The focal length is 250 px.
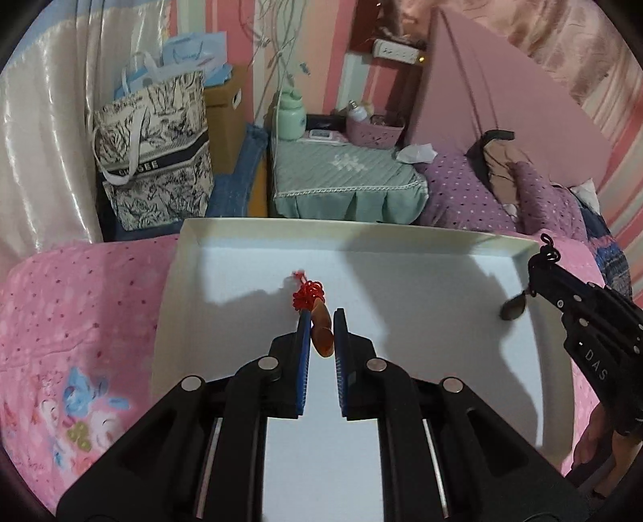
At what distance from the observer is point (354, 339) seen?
0.091 metres

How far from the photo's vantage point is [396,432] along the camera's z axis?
47 millimetres

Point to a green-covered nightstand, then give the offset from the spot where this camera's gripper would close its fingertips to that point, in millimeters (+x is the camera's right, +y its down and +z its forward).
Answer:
[342, 172], offset (61, -278, 562)

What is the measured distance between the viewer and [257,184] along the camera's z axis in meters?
0.667

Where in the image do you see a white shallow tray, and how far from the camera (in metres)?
(442, 281), 0.186 metres

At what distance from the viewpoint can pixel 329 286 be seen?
172mm

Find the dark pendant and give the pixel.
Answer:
(512,309)

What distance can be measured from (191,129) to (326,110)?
550 millimetres

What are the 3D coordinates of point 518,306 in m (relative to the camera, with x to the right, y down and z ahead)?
(0.166, 0.043, 0.157)

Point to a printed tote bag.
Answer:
(154, 152)

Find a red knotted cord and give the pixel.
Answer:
(308, 295)

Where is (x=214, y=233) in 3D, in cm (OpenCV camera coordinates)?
(-7.3, -1.5, 16.0)

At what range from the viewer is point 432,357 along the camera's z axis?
0.508 ft

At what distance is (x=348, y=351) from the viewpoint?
0.083 metres

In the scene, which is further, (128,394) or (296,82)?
(296,82)

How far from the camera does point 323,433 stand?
123 millimetres

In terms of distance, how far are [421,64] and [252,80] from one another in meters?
0.546

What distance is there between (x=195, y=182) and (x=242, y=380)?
0.484m

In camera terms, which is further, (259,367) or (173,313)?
(173,313)

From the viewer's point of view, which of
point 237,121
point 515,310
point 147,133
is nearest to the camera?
point 515,310

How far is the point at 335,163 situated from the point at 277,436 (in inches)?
28.14

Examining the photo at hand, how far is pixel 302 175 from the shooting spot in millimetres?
666
